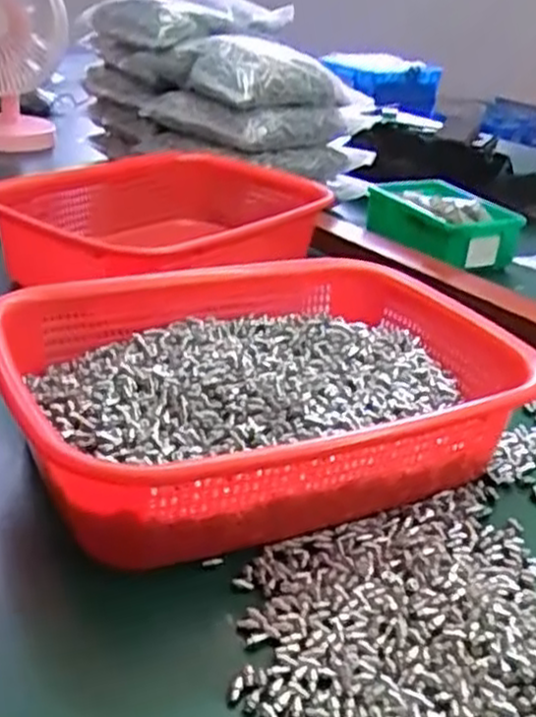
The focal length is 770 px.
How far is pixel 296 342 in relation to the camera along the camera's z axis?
506 mm

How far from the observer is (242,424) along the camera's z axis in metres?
0.414

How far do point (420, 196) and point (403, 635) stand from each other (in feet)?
1.953

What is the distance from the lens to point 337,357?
0.492 m

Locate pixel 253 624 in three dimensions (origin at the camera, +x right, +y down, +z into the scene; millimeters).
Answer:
(-6, 115, 329)

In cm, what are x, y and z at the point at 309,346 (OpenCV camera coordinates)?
(2.7, -0.8, 50.4)

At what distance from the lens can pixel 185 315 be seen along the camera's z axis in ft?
1.702

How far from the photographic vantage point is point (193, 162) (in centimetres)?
81.5

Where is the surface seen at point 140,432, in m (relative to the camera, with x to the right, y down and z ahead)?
(-0.063, 0.037, 0.379)

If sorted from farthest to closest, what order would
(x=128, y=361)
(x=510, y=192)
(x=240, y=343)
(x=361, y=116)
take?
1. (x=510, y=192)
2. (x=361, y=116)
3. (x=240, y=343)
4. (x=128, y=361)

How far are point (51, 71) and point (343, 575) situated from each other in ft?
3.291

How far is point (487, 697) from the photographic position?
0.966 feet

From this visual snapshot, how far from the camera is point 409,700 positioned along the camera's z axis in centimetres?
29.9

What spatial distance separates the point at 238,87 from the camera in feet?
2.531

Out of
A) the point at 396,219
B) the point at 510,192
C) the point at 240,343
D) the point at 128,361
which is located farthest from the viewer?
the point at 510,192

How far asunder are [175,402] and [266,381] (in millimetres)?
55

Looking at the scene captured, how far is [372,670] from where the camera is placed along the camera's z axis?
1.033ft

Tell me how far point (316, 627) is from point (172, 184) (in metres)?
0.562

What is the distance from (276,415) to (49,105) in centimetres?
101.0

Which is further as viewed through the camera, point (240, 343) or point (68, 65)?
point (68, 65)

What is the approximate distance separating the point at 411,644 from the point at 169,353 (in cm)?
21.8

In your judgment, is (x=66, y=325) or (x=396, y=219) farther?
(x=396, y=219)

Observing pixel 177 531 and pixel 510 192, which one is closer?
pixel 177 531
